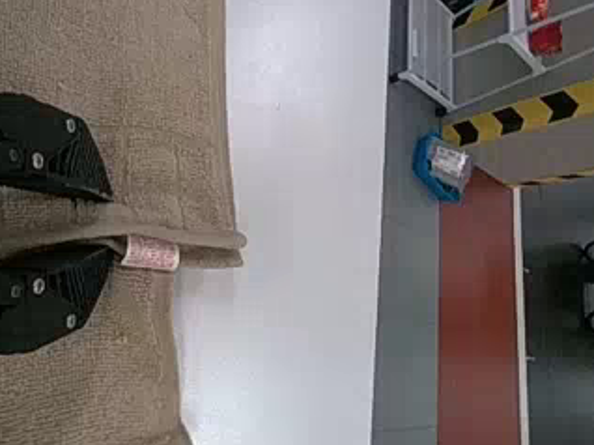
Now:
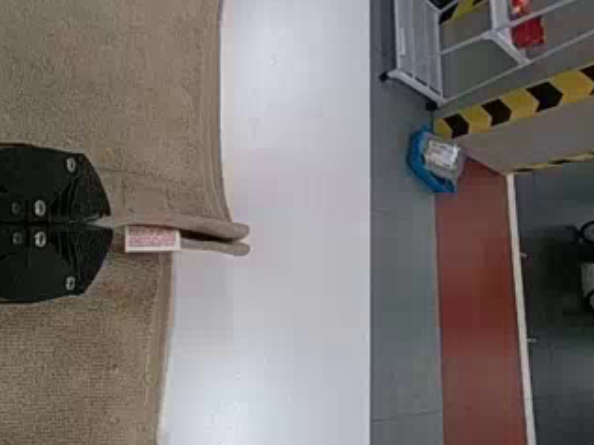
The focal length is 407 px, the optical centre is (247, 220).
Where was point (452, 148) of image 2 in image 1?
[460, 155]
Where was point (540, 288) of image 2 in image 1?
[542, 306]
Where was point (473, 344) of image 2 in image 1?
[471, 360]
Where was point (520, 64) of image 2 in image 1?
[535, 72]
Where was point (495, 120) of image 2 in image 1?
[506, 129]
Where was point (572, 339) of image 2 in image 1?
[571, 360]
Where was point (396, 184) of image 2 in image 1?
[401, 189]
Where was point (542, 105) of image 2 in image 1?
[555, 116]
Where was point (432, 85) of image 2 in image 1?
[442, 89]
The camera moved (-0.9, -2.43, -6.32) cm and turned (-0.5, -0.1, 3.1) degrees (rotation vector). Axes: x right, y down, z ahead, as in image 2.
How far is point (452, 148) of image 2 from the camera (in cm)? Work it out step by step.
Same point in image 1: (460, 155)
Lens distortion: small
With the camera's turn undone = (460, 155) rotated by (0.5, 0.1, -3.1) degrees = (457, 140)
Shift in y = 140 - 148 = -8 px, too small to triangulate
Estimated depth: about 189.3 cm
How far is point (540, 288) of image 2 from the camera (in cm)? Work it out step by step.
Same point in image 1: (542, 306)
Lens distortion: small
With the camera's turn undone = (542, 306) rotated by (0.5, 0.1, -3.1) degrees = (547, 286)
Shift in x = 547 - 540 = 7 px, too small to triangulate
Estimated depth: about 264.9 cm
